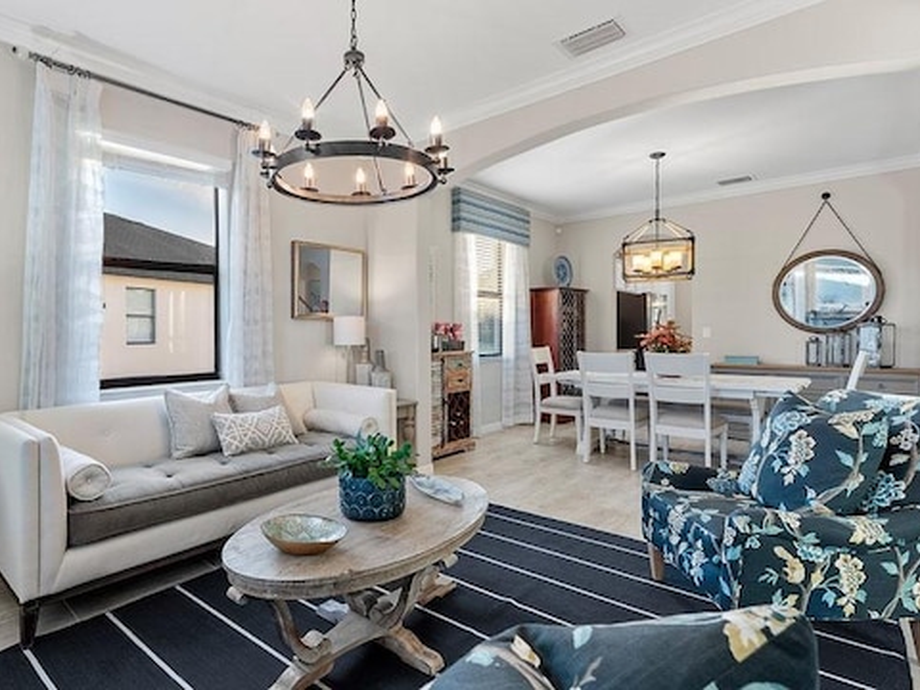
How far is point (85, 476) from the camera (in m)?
2.271
